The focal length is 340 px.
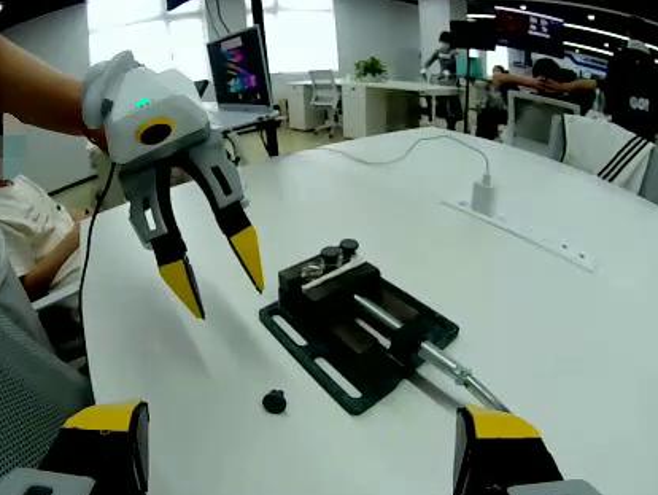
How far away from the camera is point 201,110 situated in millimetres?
216

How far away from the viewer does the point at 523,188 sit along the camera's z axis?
649 millimetres

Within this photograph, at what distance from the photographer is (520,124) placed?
175.7 centimetres

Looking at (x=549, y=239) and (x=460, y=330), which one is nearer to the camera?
(x=460, y=330)

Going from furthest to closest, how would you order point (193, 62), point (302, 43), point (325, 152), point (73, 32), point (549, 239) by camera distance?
1. point (302, 43)
2. point (193, 62)
3. point (73, 32)
4. point (325, 152)
5. point (549, 239)

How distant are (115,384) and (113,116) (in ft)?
0.76

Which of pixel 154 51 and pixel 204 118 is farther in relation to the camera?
pixel 154 51

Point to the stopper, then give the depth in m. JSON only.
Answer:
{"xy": [275, 401], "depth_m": 0.234}

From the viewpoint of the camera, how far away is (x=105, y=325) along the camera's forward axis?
310 millimetres

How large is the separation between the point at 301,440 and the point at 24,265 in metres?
0.91

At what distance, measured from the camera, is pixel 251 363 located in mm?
280

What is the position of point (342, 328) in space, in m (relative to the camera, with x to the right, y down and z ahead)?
(0.012, 0.069, 0.283)

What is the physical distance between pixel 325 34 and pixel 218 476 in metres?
5.60

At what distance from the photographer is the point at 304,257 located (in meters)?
0.43

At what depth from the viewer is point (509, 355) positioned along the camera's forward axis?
27.6 centimetres

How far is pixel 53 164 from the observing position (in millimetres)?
3081

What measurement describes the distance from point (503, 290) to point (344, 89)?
156.19 inches

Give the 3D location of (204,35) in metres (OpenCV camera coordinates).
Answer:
(-1.621, -2.904, 3.716)
